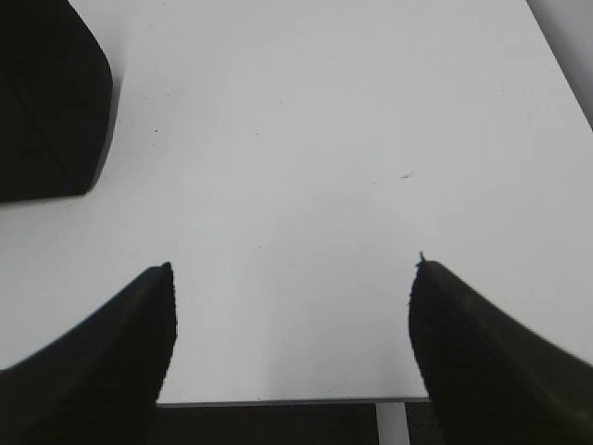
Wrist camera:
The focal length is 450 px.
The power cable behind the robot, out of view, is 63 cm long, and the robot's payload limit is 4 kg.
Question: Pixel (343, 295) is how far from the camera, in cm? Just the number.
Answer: 33.3

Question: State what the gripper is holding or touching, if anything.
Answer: The gripper does not appear to be holding or touching anything.

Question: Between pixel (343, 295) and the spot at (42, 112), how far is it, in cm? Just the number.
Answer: 25.9

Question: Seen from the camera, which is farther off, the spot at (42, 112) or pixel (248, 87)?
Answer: pixel (248, 87)

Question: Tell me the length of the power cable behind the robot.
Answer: The power cable is 63 cm long.

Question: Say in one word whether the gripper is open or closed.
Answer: Open

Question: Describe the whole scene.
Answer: A plain, white tabletop with a few small dark marks fills most of the view. A black object with rounded corners is partly visible at the top left. Two dark gripper fingers reach in from the lower left and lower right, and a dark area shows beyond the table's edge at the bottom.

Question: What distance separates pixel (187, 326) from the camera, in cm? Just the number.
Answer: 32.5

